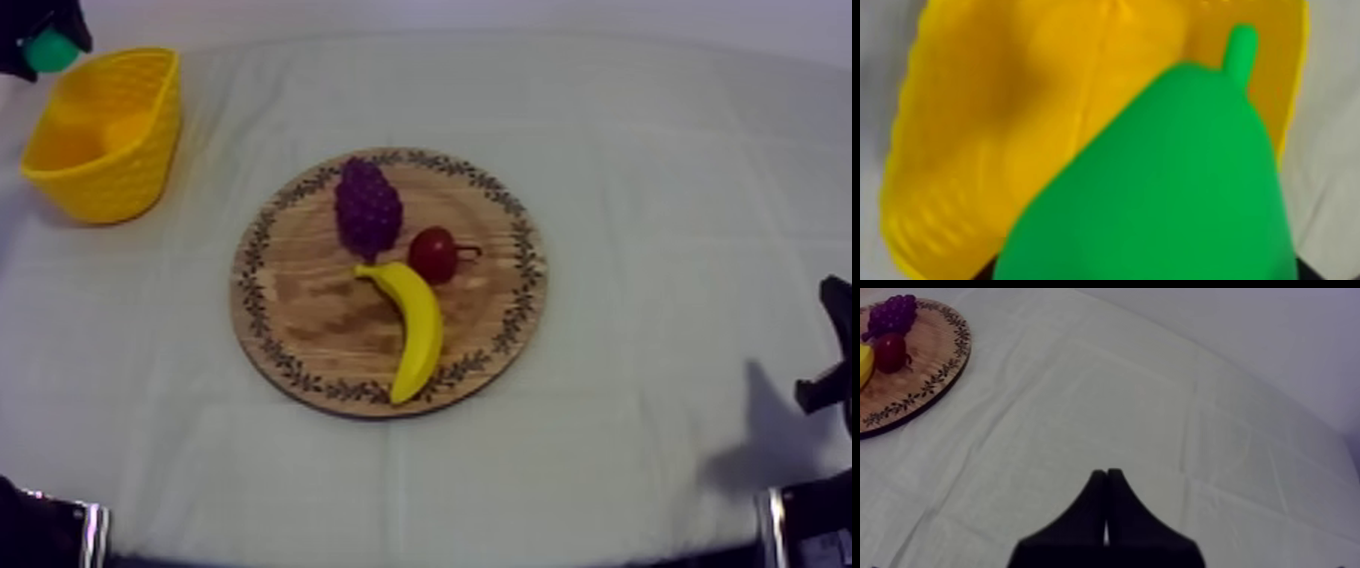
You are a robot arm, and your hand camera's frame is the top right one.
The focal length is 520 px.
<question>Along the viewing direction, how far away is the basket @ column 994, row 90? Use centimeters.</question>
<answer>~31.8 centimeters</answer>
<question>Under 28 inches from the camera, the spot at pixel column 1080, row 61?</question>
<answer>yes</answer>
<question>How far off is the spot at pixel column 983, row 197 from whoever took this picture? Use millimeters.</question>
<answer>~311 millimeters</answer>
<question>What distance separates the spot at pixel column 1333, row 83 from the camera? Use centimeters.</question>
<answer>~36.2 centimeters</answer>
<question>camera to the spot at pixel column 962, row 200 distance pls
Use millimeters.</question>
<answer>~288 millimeters</answer>
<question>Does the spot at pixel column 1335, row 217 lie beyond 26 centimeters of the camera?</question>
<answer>yes</answer>
